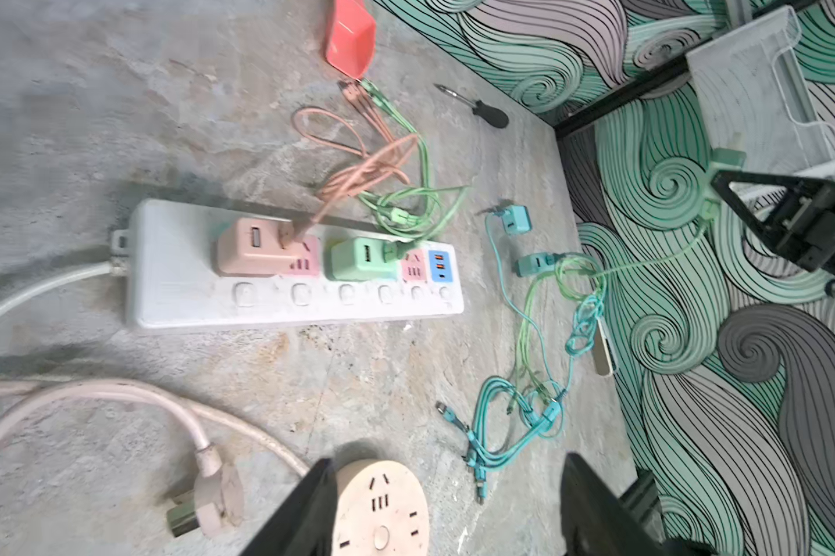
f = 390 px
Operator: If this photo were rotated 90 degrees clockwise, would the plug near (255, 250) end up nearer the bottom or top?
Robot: Top
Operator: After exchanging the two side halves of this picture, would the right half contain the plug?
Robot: Yes
